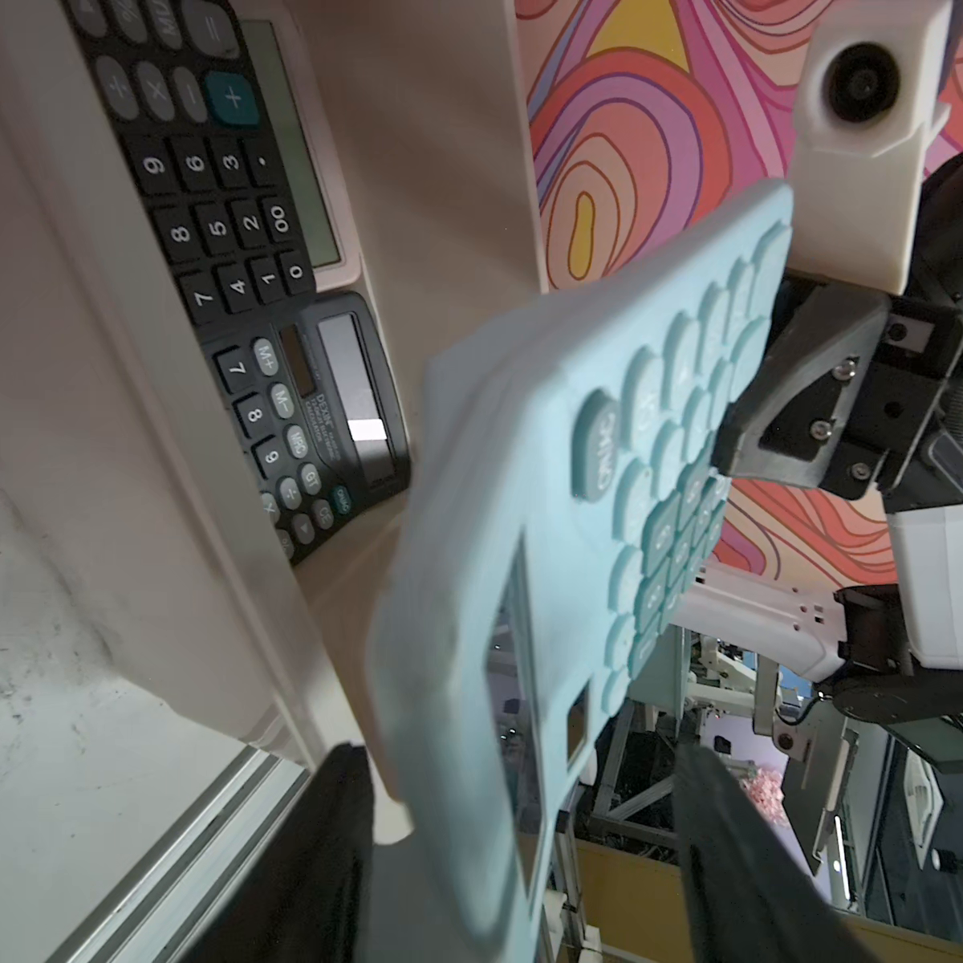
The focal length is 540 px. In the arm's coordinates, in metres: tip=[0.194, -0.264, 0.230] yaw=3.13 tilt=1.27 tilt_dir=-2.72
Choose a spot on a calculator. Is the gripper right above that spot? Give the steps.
Calculator: pixel (292, 346)
Going straight down, the gripper lands at: (555, 778)
Gap right in the picture ≈ 0.121 m (as if seen from straight overhead; perspective puts the point's pixel left of the landing spot)
Gap up in the picture ≈ 0.098 m
Picture right, in the arm's axes = (cos(yaw), sin(yaw)) = (cos(3.13), sin(3.13)) = (-1.000, 0.012)
Picture up, in the arm's axes = (-sin(yaw), cos(yaw)) = (-0.012, -1.000)
Move = gap right · picture right + gap up · picture up = 0.121 · (-1.000, 0.012) + 0.098 · (-0.012, -1.000) = (-0.122, -0.097) m
New position = tip + move = (0.194, -0.264) + (-0.122, -0.097) = (0.072, -0.361) m
Distance to move = √((-0.122)² + (-0.097)²) = 0.156 m
Lined up (within 0.02 m)? 0.156 ≥ 0.02, so no
